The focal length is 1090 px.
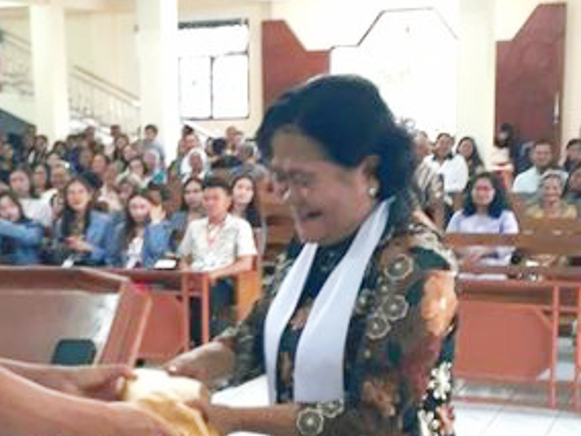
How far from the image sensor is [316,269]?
6.00ft

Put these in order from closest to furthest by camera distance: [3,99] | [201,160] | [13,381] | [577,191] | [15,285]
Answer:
[13,381], [15,285], [577,191], [201,160], [3,99]

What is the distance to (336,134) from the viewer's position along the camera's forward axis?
5.56ft

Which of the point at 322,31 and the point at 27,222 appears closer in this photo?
the point at 27,222

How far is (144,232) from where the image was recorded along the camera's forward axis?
6.67 m

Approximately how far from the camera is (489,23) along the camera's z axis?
11326 millimetres

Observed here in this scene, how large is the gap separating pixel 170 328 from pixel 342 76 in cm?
440

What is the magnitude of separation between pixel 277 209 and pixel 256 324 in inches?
243

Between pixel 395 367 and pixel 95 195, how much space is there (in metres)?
6.17

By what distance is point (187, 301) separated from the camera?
5905 millimetres

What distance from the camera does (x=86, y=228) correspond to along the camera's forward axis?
680cm

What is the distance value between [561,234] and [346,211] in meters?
5.04

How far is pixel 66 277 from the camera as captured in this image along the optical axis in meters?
2.56

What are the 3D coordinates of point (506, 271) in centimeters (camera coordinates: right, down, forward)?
(113, 28, 583)

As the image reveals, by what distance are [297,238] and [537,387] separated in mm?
4297

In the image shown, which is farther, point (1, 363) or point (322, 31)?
point (322, 31)

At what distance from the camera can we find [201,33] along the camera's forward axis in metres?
18.2

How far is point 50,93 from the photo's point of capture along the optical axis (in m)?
14.1

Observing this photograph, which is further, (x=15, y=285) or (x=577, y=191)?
(x=577, y=191)

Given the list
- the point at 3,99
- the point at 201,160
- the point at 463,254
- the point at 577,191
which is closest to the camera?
the point at 463,254

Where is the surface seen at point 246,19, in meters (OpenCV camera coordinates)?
(-0.73, -3.24, 17.88)

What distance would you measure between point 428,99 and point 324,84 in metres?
16.1

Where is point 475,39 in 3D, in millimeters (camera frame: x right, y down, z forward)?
(1877, -1812, 11342)
